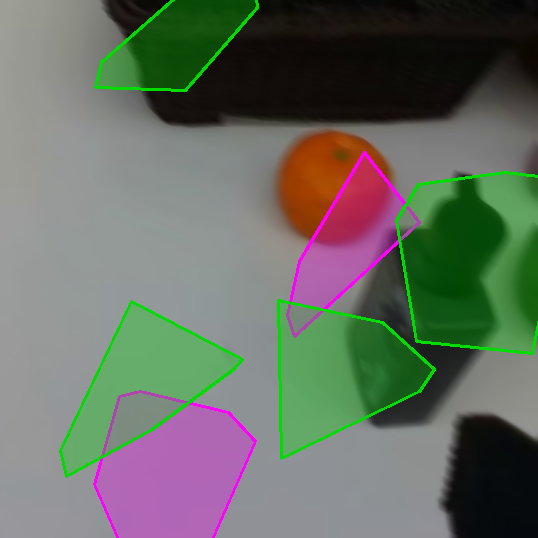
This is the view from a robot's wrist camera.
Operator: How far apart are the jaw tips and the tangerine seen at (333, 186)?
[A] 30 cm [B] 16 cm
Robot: [A]
